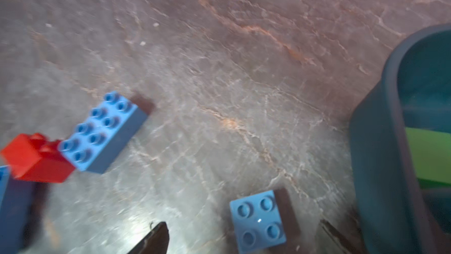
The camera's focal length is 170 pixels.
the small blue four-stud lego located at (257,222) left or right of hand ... right
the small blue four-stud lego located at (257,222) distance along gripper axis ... 0.7 inches
